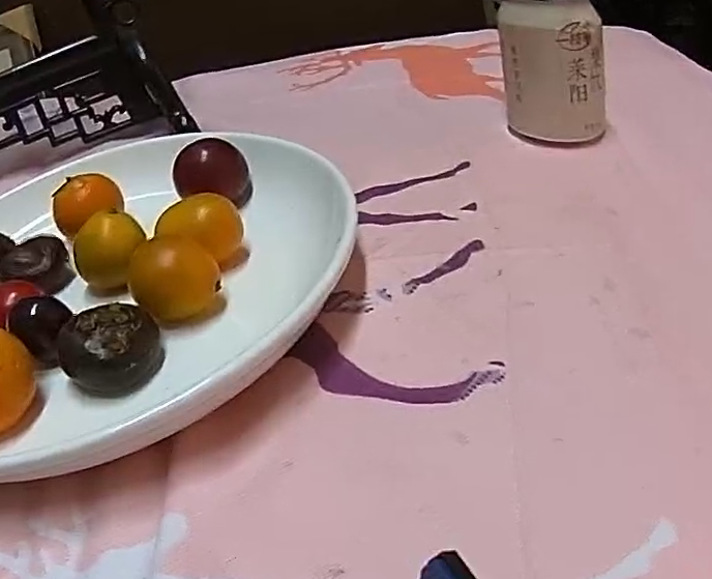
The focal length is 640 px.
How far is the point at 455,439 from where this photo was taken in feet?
0.67

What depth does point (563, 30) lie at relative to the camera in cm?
33.2

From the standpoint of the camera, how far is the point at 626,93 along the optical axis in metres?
0.43

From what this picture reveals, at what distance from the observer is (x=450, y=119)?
16.53 inches

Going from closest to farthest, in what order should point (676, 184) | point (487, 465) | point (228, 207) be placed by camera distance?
point (487, 465) < point (228, 207) < point (676, 184)

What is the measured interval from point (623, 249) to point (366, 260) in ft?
0.40

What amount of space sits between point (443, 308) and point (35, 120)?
0.38 meters

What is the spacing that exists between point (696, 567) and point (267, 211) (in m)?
0.26

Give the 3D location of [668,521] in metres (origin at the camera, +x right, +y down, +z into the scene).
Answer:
(0.098, 0.063, 0.167)

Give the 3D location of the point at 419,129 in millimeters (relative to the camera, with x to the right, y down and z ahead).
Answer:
(45, -104, 412)

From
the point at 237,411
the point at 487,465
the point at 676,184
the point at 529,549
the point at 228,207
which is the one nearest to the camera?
the point at 529,549

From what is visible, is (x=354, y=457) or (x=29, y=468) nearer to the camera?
(x=29, y=468)

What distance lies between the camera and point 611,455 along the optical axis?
19.0 cm

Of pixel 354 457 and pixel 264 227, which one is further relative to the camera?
pixel 264 227

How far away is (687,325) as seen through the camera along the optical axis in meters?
0.23

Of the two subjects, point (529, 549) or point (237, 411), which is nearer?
point (529, 549)

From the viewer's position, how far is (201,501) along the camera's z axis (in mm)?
193

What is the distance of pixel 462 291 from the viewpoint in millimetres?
267

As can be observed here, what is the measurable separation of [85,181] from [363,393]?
204mm

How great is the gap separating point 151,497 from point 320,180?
17.2 centimetres

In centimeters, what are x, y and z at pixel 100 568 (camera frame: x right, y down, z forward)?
(-7.8, 8.7, 17.5)

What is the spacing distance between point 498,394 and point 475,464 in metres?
0.03

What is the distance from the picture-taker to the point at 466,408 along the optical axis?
216 millimetres
